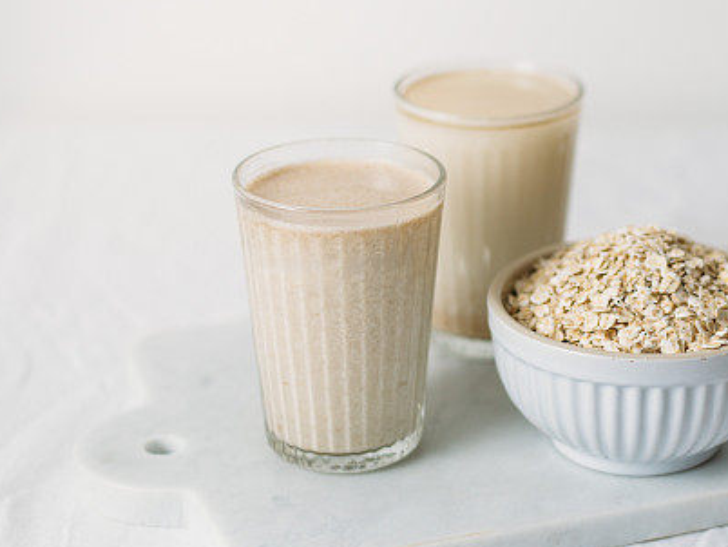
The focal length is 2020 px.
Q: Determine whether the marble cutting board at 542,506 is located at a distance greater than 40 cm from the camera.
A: Yes.
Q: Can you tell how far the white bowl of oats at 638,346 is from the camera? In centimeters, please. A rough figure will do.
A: 80 cm.
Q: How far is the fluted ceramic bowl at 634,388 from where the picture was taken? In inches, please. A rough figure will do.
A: 31 in.
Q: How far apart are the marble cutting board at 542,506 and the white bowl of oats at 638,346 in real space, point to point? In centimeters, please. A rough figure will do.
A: 8 cm.
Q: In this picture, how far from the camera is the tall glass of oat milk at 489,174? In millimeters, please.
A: 888 mm.
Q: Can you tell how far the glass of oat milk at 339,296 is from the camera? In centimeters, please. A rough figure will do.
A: 80 cm.
